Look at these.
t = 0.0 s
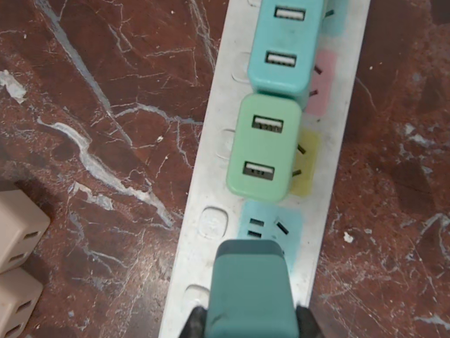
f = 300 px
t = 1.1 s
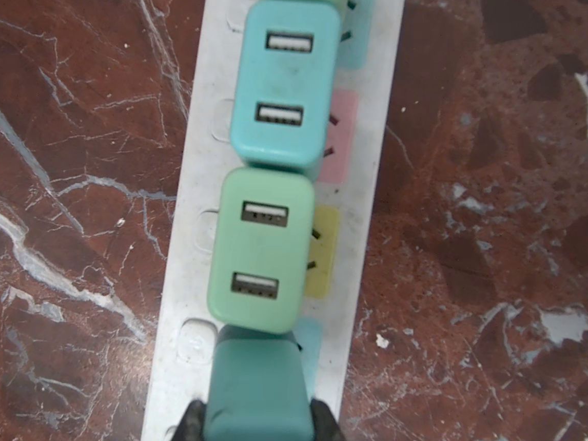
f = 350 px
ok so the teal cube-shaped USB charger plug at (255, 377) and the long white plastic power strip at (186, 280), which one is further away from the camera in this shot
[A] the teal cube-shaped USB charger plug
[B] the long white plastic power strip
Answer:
[B] the long white plastic power strip
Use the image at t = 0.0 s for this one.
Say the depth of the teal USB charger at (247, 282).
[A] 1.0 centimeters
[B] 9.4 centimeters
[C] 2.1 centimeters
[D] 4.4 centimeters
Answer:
[B] 9.4 centimeters
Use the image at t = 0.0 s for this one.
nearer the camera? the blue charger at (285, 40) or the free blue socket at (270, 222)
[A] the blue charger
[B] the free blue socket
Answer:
[A] the blue charger
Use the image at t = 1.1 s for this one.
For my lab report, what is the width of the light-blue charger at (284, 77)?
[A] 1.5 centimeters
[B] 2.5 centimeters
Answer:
[B] 2.5 centimeters
